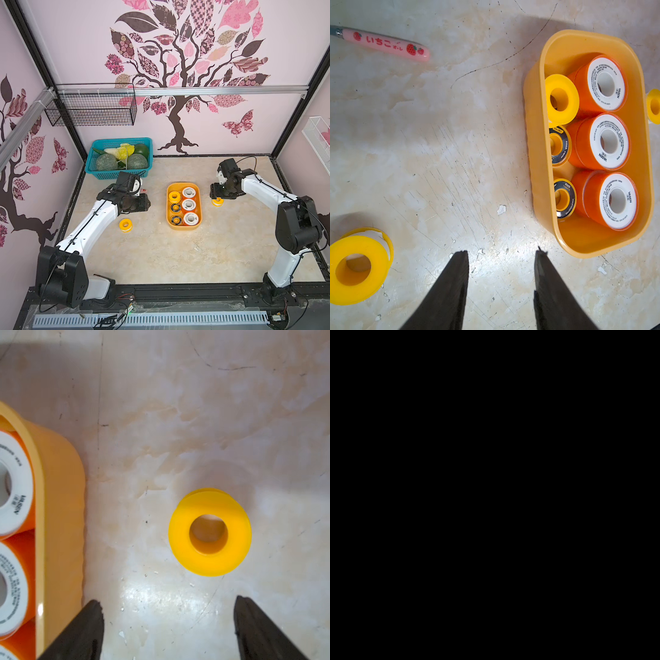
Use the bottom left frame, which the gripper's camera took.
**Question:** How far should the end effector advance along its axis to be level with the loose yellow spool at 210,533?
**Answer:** 7.6 cm

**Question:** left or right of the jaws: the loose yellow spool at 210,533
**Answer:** right

